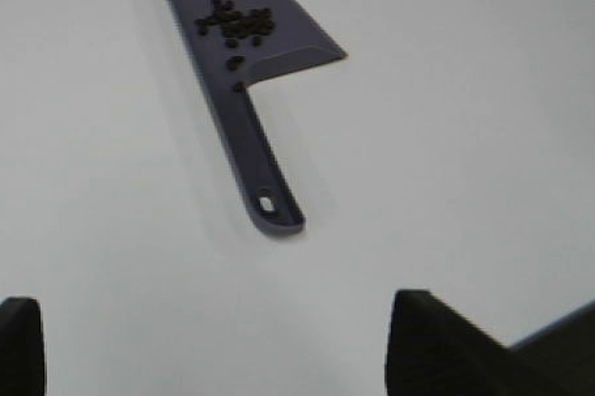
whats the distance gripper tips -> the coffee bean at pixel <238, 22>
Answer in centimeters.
The fingertips are 41.6 centimeters from the coffee bean at pixel <238, 22>.
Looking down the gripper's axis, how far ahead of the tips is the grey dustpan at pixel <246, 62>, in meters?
About 0.387 meters.
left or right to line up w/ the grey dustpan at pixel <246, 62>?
Easy: right.
